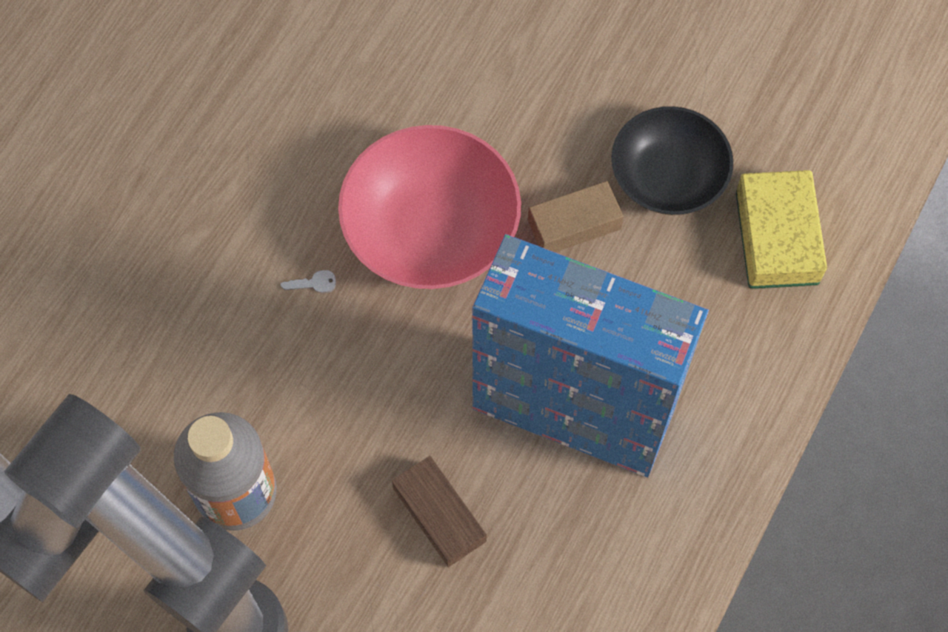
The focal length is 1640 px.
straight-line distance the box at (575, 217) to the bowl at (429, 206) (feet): 0.4
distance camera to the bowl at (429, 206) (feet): 4.5
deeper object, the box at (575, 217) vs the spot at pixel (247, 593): box at (575, 217)
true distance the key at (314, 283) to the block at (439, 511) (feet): 0.7
